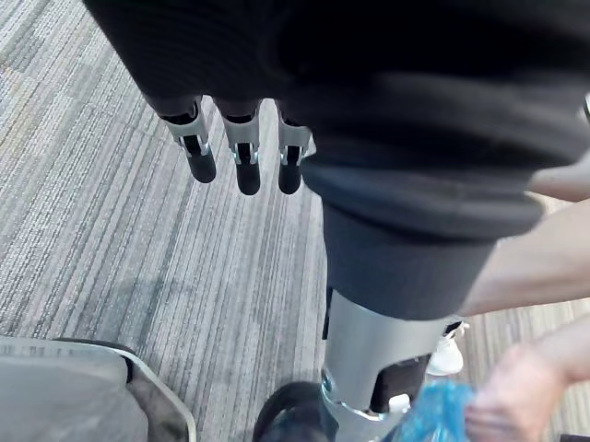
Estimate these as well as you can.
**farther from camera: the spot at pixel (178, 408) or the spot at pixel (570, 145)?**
the spot at pixel (178, 408)

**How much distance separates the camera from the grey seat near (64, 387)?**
28.0 centimetres

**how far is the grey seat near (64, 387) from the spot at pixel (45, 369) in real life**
2.5 centimetres

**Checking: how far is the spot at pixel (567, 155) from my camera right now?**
5.2 centimetres

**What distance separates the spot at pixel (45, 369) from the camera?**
27.8 centimetres

